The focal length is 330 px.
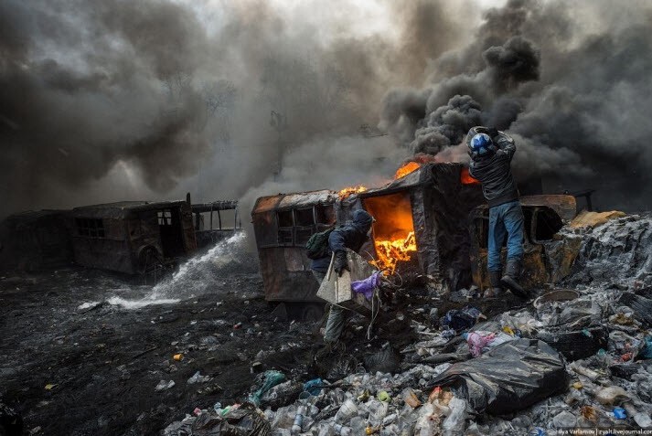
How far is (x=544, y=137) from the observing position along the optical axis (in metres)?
15.7

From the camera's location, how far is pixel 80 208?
13.0 m

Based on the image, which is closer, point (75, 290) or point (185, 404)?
point (185, 404)

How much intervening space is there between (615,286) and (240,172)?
1100 inches

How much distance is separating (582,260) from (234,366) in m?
5.02

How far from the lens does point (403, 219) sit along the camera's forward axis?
829 cm

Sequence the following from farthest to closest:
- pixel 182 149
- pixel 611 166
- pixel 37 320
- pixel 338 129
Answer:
pixel 338 129 > pixel 182 149 > pixel 611 166 > pixel 37 320

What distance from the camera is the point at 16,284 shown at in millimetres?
11148

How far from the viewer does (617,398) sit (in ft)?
6.98

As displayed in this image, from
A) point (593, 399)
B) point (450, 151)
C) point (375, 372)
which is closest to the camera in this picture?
point (593, 399)

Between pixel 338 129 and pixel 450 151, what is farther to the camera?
pixel 338 129

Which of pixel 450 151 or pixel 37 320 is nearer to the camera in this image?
pixel 37 320

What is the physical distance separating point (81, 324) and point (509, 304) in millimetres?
8754

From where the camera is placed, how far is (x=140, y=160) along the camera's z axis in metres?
22.3

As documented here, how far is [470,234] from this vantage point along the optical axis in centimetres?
519

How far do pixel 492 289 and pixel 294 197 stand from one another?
13.4 feet

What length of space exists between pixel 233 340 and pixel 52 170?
705 inches

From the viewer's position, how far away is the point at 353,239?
180 inches

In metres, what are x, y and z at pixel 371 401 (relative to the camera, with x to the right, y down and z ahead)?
(0.40, 1.60, 2.92)

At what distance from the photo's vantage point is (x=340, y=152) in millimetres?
24547

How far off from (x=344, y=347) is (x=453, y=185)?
3.37 metres

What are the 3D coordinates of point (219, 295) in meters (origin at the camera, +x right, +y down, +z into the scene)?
(-3.07, 2.25, 9.70)

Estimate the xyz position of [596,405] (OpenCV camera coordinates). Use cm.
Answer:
(175, 121, 217)
